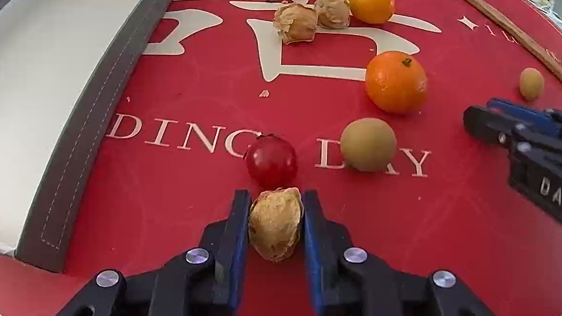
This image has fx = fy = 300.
Q1. Suppose a fan blew on the green-brown round fruit near (368, 141) from the side that faces away from the centre of the picture. Which way would it get pushed, right or left?
A1. left

Q2. If this photo were mirrored left to right, would the green-brown round fruit near (368, 141) end up on the left half?
A2. yes

